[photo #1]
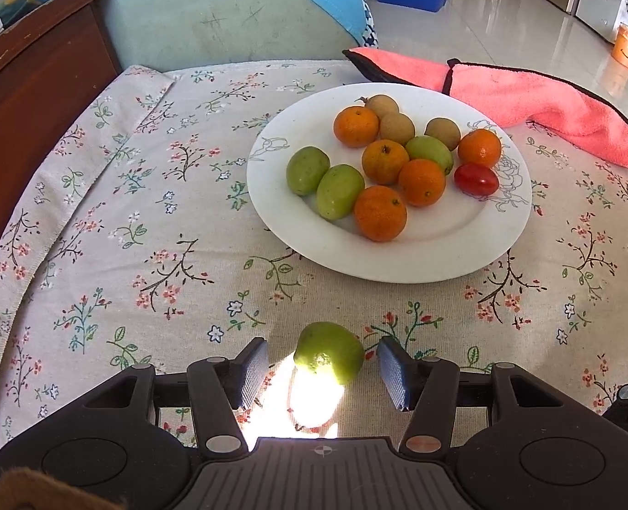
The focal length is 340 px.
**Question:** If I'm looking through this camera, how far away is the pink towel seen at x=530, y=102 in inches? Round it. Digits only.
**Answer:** 9

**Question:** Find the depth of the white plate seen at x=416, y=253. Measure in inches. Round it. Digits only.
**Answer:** 7

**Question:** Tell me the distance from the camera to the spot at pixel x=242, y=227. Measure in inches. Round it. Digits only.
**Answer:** 9

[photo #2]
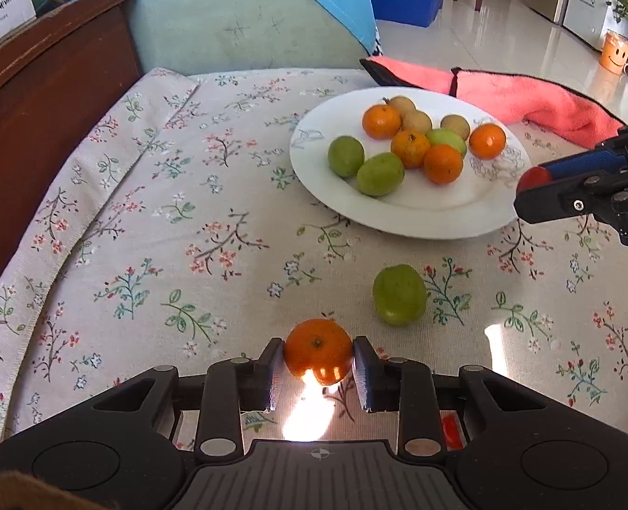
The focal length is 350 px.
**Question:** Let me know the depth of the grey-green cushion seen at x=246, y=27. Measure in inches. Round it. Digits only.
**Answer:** 14

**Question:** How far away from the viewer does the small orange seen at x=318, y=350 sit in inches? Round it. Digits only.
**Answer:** 6

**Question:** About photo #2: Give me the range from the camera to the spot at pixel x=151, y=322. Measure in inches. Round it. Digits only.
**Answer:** 8

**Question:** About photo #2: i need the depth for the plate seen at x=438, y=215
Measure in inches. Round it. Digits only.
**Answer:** 9

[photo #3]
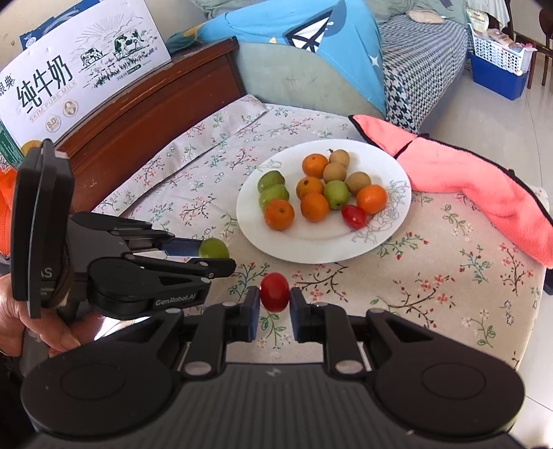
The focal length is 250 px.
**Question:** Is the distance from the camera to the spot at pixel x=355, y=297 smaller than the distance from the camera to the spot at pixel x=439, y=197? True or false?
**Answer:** True

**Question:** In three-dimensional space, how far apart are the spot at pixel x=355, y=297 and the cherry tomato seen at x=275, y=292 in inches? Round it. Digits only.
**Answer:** 4

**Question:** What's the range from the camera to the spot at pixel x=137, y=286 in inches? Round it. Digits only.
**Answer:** 5

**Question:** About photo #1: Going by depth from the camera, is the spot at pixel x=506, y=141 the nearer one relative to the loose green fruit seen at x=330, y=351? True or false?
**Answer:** False

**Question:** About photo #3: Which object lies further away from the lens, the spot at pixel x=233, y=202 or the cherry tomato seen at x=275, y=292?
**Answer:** spot at pixel x=233, y=202

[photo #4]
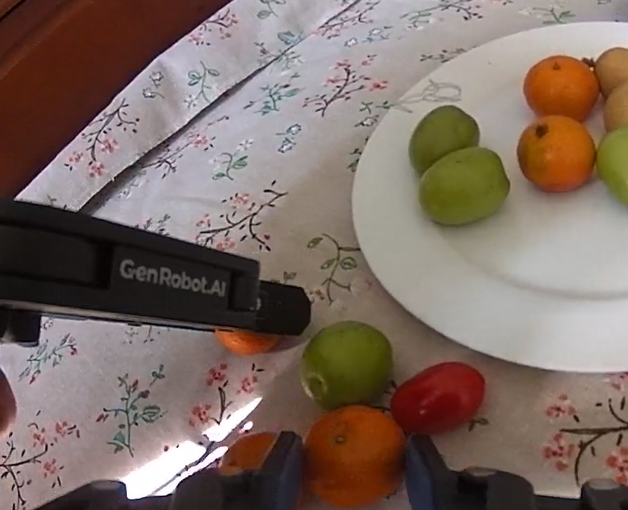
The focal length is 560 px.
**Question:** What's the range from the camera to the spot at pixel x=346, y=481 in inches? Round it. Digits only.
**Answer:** 5

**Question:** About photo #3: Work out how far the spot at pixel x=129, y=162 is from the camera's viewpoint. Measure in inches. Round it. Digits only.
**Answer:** 16

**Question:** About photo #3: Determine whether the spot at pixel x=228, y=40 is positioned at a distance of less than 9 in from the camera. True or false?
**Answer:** False

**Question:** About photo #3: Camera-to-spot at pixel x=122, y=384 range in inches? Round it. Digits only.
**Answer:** 2

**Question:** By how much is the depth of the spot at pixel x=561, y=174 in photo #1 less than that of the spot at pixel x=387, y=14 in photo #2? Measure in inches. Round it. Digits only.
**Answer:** 48

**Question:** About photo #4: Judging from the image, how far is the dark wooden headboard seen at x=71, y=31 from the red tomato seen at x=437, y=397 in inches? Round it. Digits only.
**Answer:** 14

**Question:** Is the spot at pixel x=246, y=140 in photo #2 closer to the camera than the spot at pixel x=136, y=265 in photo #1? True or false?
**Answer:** False

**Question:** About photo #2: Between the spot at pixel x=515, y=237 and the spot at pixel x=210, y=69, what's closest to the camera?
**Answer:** spot at pixel x=515, y=237

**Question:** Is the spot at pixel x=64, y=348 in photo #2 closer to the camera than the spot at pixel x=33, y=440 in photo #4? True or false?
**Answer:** True

